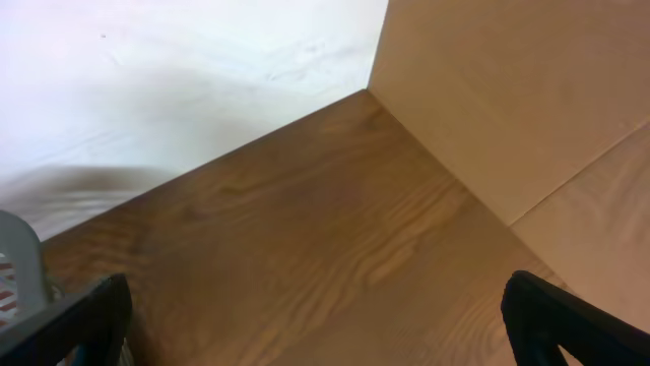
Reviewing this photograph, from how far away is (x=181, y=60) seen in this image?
0.44 m

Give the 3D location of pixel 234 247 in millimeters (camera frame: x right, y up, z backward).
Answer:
(-146, -109, -546)

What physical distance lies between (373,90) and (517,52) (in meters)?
0.34

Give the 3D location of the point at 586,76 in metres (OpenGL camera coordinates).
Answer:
(0.313, 0.124, -0.386)

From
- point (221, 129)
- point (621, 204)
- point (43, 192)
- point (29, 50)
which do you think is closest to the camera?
point (29, 50)

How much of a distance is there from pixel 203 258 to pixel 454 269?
415 mm

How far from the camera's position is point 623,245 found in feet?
1.45

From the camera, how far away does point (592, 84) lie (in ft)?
1.26

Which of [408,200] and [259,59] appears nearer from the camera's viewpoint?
[259,59]

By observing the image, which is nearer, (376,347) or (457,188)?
(376,347)

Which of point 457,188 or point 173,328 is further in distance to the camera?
point 457,188

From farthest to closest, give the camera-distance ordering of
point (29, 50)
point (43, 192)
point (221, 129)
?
1. point (221, 129)
2. point (43, 192)
3. point (29, 50)

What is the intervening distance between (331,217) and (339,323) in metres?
0.18

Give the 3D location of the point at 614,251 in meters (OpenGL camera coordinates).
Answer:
(0.410, -0.098, -0.456)

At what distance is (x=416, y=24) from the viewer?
1.823 feet

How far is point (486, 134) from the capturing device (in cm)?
54.1

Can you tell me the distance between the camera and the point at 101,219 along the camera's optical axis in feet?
1.83

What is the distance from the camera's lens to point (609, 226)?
445mm

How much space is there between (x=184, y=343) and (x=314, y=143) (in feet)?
1.35

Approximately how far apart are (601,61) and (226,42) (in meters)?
0.46

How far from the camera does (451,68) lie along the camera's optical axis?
1.763 feet

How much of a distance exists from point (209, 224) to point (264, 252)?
109 millimetres

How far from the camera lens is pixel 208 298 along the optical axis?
502 millimetres
